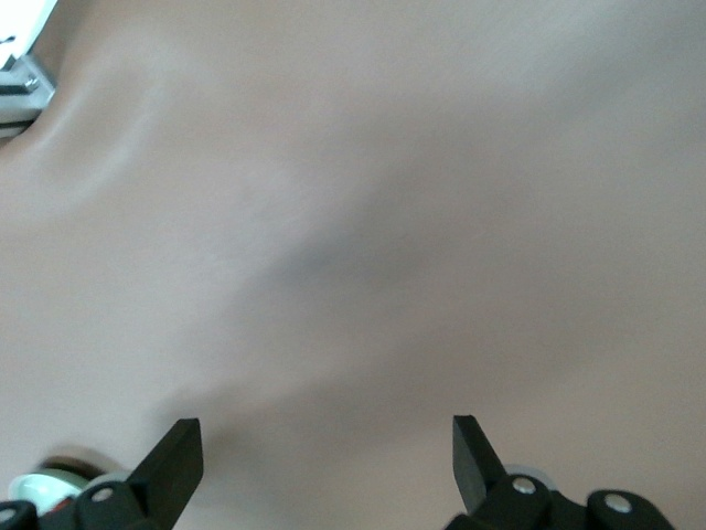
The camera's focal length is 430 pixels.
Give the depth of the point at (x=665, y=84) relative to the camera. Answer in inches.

10.4 inches

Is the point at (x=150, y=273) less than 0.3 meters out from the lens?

no

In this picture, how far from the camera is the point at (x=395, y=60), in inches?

11.8 inches

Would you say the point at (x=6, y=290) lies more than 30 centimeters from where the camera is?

yes

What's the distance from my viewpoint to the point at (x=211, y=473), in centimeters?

54.6 centimeters

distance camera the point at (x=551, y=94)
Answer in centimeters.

28.3 centimeters

